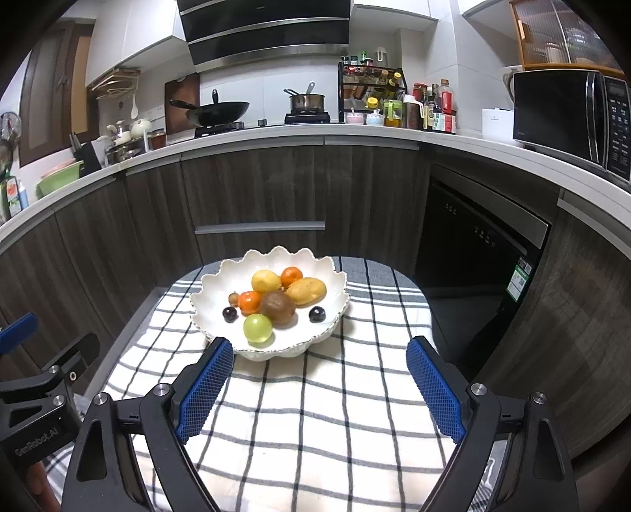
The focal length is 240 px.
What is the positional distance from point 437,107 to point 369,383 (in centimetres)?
99.8

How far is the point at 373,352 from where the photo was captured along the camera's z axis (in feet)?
1.24

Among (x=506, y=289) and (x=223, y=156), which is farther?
(x=223, y=156)

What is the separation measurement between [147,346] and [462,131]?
1.23 metres

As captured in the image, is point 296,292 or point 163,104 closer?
point 296,292

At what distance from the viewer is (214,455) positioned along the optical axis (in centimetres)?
22.2

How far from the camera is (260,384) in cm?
32.9

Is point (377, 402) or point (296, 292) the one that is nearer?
point (377, 402)

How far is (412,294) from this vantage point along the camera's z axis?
19.56 inches

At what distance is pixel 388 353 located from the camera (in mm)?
373

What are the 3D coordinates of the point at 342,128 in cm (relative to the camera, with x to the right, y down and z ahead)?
(7.9, -50.2, 75.3)

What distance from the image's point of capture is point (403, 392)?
30.8 centimetres

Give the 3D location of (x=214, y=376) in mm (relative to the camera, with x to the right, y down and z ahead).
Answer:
(-44, 44, 88)

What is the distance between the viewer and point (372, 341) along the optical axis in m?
0.40

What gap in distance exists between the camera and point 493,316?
1.541 feet

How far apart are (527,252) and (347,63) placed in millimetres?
1239

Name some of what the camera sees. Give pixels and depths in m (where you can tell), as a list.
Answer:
- microwave (568, 110)
- white scalloped bowl (335, 283): 0.458 m
- checked cloth (315, 413): 0.290 m
- dishwasher (485, 236): 0.498 m

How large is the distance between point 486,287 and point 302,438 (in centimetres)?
53.2
